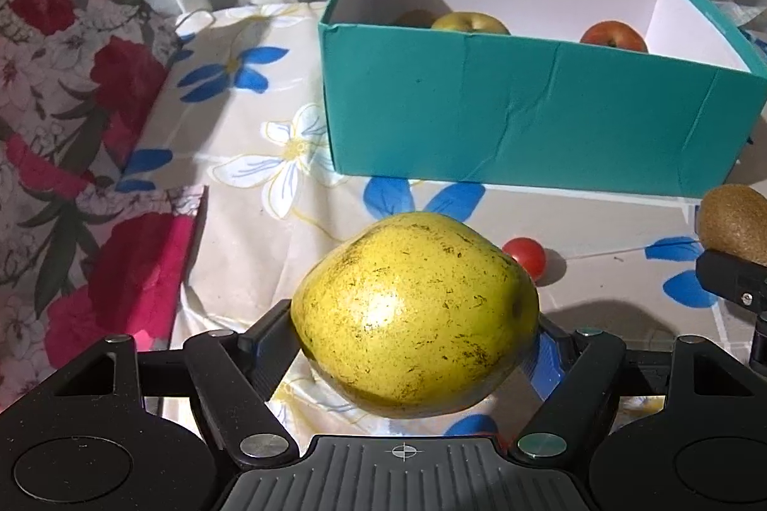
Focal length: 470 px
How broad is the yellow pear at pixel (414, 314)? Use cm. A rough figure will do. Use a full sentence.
The physical width of the yellow pear at pixel (414, 314) comes out to 5 cm.
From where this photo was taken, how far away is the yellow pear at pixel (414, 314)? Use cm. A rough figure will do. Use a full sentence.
Measured from the camera, the yellow pear at pixel (414, 314) is 10 cm away.
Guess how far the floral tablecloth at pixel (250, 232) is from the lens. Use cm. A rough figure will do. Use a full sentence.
The camera is separated from the floral tablecloth at pixel (250, 232) by 28 cm.
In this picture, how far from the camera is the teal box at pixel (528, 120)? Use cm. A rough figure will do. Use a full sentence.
From where the picture was taken, the teal box at pixel (528, 120) is about 27 cm away.
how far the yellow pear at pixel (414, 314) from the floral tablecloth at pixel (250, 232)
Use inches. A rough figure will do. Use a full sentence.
The distance from the yellow pear at pixel (414, 314) to the floral tablecloth at pixel (250, 232) is 8 in.
